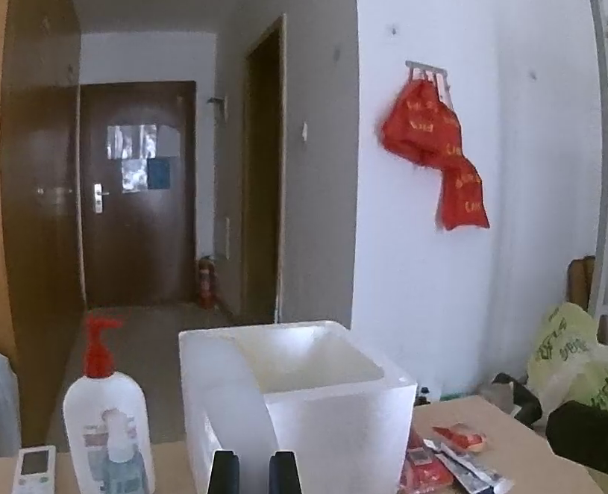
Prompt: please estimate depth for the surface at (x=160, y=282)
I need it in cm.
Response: Depth: 398.9 cm.

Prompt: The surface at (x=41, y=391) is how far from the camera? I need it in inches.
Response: I'd estimate 67.9 in.

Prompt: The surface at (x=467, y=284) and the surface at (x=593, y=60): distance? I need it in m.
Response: They're about 1.632 m apart.

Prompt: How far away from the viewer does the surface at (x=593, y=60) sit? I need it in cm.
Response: Its depth is about 213.0 cm.

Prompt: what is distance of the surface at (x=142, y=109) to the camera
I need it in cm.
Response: Looks like 376.2 cm.

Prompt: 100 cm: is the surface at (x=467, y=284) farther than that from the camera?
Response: yep

